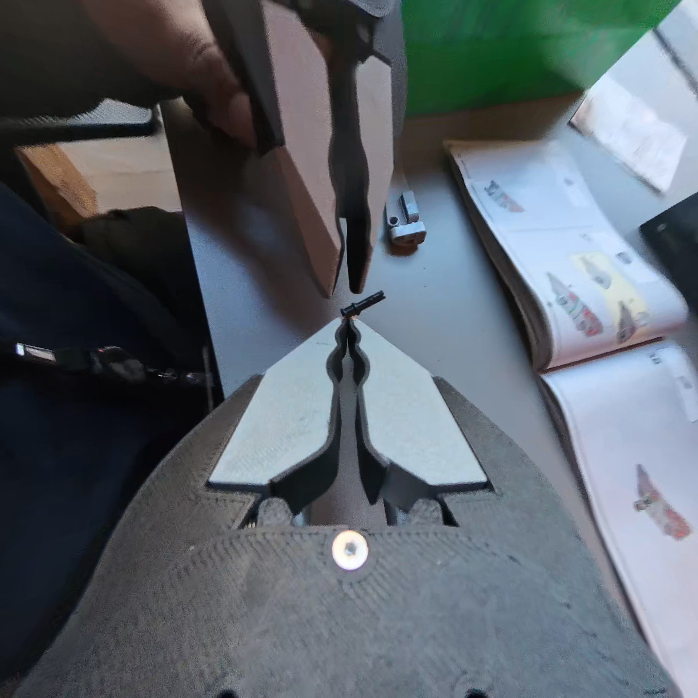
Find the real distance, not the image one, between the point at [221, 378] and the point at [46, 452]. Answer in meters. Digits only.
0.094

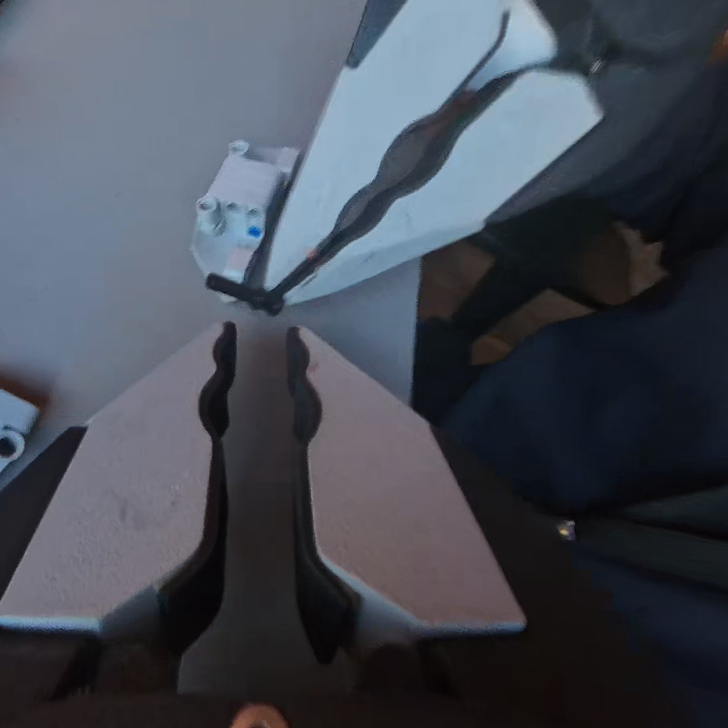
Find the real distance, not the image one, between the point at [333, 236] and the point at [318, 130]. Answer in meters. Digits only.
0.029

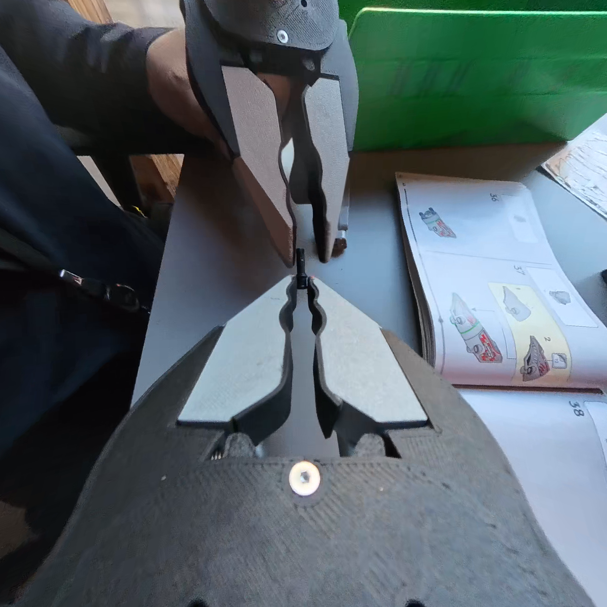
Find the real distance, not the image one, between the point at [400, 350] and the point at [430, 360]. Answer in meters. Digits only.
0.097

